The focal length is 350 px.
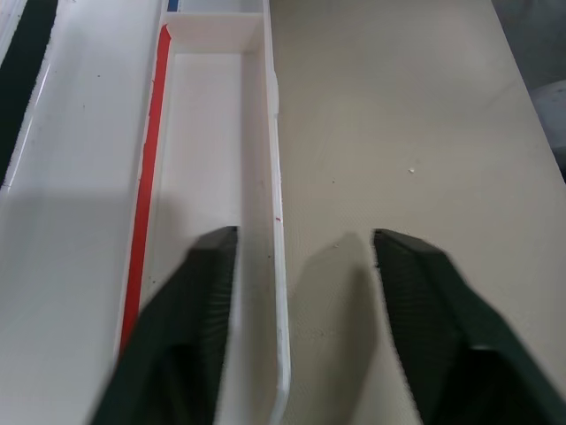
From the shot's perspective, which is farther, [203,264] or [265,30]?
[265,30]

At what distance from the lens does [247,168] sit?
0.385 ft

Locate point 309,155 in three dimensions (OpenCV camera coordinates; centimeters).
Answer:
(1.0, -2.1, 12.5)

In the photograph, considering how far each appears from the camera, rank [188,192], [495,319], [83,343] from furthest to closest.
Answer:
[188,192] → [83,343] → [495,319]

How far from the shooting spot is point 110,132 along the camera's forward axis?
11.9cm

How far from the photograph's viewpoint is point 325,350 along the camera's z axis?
0.318 ft

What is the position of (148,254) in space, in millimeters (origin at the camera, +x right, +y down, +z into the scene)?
(-40, 12, 103)

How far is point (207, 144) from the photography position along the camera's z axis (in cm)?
12.1

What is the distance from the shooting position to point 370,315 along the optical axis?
0.10 m

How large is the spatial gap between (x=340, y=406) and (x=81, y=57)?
14.9cm

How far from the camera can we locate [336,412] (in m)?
0.09

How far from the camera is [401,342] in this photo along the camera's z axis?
8.4 cm

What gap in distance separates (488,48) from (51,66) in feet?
0.59

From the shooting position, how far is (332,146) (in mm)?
127

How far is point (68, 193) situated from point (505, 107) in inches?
6.53

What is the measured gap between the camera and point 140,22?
0.14 meters

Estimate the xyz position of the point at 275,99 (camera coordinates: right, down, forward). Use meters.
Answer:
(-0.002, -0.041, 0.124)

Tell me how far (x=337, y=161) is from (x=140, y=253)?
0.236 ft

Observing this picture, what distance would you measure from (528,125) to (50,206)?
0.577 feet

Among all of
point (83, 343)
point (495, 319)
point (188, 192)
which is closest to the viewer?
point (495, 319)

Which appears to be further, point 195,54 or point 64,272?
point 195,54

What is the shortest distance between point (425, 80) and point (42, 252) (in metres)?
0.15

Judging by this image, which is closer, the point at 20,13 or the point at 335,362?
the point at 335,362
